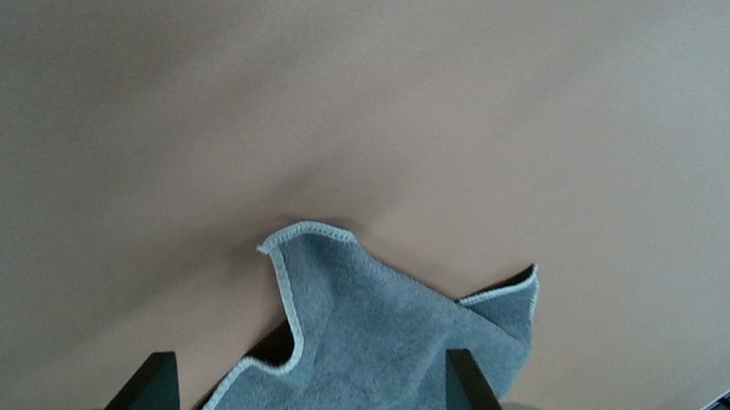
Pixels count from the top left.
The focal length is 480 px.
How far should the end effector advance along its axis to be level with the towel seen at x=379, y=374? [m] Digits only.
0.122
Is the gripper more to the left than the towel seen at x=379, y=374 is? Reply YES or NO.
YES
